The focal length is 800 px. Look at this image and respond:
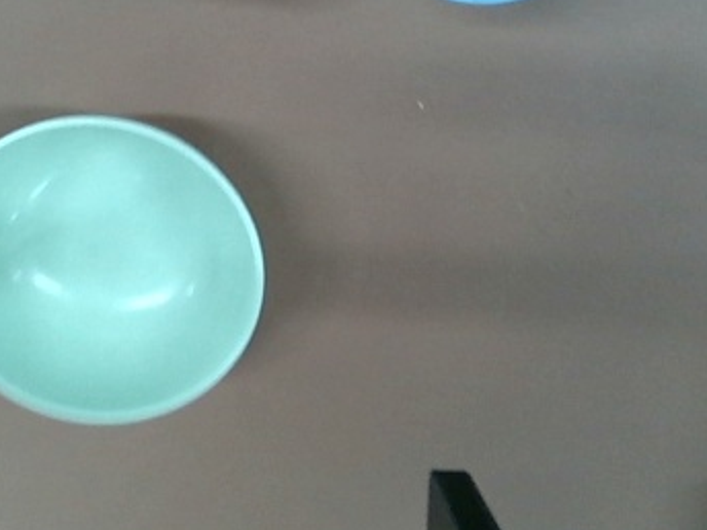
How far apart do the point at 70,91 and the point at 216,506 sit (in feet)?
0.770

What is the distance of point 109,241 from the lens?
355 millimetres

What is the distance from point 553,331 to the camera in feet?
1.367

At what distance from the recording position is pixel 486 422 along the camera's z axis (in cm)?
43.4

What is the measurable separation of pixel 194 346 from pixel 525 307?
16.5 centimetres

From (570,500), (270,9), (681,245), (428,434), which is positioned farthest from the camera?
(570,500)

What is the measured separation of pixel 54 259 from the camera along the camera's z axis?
0.353 metres

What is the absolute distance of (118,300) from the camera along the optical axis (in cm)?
36.5

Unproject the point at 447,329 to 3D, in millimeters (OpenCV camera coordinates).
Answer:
(45, 32, 408)

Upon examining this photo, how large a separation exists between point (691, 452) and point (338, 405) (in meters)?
0.195

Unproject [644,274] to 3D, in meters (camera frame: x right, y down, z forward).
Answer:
(0.141, 0.004, 0.410)

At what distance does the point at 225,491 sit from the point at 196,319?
122 mm

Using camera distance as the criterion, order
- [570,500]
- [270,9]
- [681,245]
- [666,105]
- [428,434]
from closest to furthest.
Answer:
[270,9] < [666,105] < [681,245] < [428,434] < [570,500]

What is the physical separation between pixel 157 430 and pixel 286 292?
0.103 m

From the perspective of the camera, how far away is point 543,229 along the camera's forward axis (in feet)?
1.288

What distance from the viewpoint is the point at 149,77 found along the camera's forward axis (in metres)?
0.337

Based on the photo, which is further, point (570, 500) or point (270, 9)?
point (570, 500)

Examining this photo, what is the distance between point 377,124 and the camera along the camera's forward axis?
1.182 ft

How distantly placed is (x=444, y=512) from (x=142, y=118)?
0.839 ft

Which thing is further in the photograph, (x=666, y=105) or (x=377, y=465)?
(x=377, y=465)

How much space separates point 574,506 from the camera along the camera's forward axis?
46.4cm

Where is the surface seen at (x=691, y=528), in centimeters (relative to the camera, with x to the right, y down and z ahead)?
(18.6, 14.6, 48.1)

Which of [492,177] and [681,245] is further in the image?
[681,245]
